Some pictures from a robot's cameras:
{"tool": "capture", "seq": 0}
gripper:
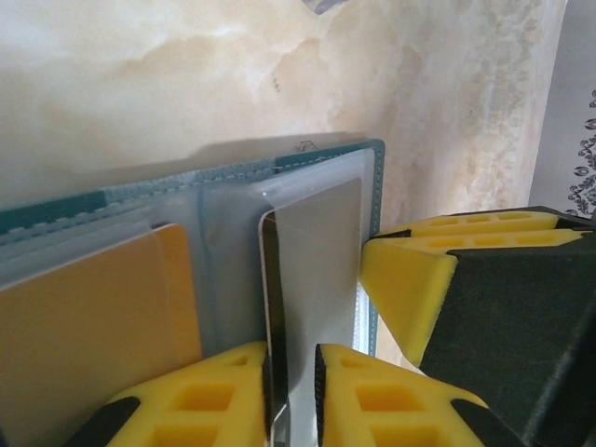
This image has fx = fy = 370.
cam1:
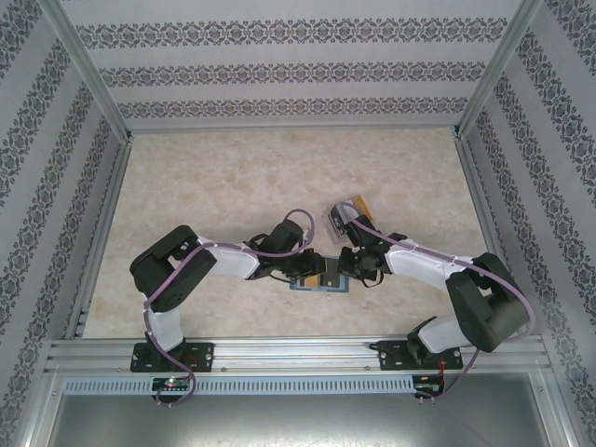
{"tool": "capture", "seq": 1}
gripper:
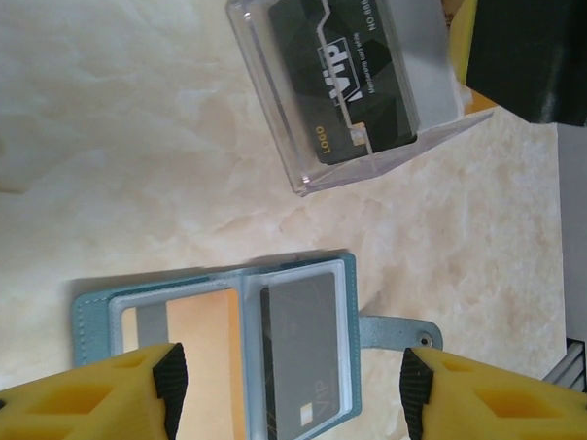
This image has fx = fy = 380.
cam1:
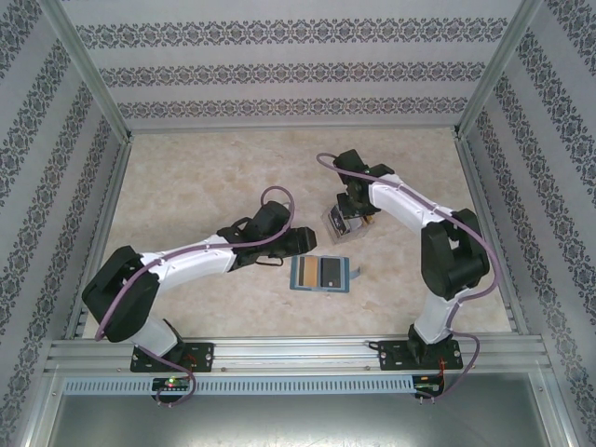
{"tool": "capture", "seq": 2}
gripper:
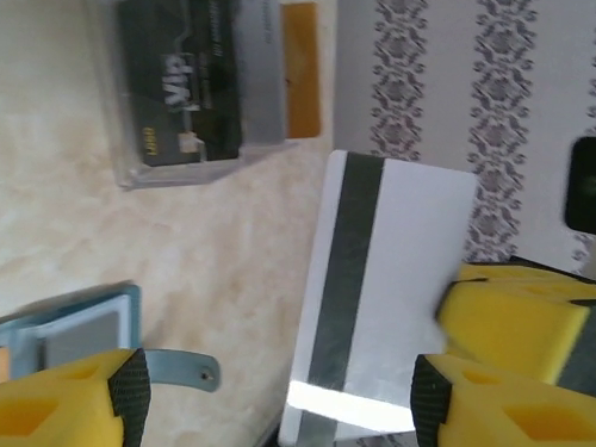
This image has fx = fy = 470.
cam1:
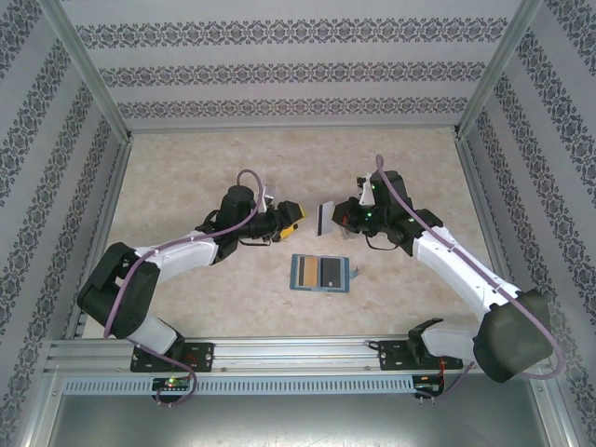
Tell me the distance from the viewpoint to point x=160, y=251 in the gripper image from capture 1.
Roughly 17.0 centimeters from the viewpoint.
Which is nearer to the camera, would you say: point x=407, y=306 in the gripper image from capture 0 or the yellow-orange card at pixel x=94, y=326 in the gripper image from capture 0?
The yellow-orange card at pixel x=94, y=326 in the gripper image from capture 0.
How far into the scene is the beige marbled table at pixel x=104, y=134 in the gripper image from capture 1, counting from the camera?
Looks like 15.6 centimeters.
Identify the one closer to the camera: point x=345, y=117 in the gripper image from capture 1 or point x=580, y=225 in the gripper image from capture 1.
Point x=345, y=117 in the gripper image from capture 1, by the look of it.
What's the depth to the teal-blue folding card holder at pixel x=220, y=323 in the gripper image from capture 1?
17.7 centimeters, roughly.
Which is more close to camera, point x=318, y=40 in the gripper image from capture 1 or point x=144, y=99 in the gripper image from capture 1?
It looks like point x=144, y=99 in the gripper image from capture 1 is nearer.
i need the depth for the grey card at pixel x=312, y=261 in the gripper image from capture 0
9.8 centimeters, roughly.
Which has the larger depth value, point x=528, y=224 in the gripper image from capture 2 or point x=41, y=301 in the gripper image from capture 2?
point x=528, y=224 in the gripper image from capture 2
